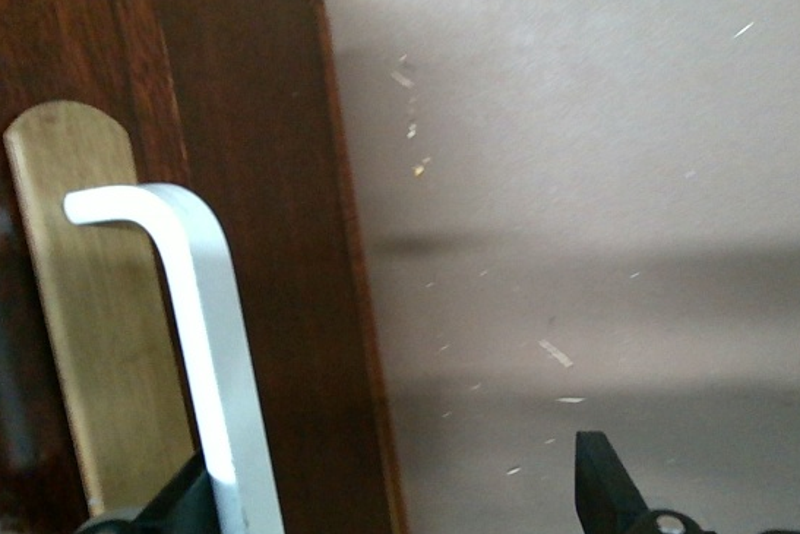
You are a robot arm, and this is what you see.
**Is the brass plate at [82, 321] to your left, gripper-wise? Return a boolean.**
true

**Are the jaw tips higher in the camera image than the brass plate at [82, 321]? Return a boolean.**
false

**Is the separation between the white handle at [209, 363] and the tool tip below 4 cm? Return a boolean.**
false

